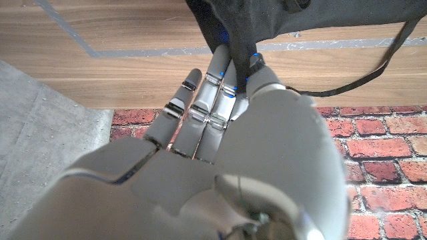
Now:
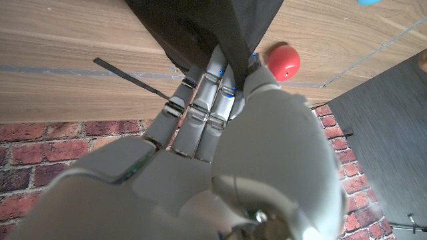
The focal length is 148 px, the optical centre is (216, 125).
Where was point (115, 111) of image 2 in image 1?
hidden
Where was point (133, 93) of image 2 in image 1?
hidden
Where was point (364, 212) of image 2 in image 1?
out of view
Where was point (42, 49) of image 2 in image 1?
[166, 24]
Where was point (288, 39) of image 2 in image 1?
out of view
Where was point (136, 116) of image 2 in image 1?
hidden
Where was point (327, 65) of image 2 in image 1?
out of view
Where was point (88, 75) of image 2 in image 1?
[197, 53]
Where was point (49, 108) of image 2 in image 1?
[159, 94]
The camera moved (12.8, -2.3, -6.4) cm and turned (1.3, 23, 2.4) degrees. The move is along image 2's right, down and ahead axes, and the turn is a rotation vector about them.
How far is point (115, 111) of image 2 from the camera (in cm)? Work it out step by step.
In image 1: hidden, so can't triangulate
Estimated depth ≈ 49.7 cm
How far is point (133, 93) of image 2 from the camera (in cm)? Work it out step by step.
In image 1: hidden, so can't triangulate
Estimated depth ≈ 43.0 cm
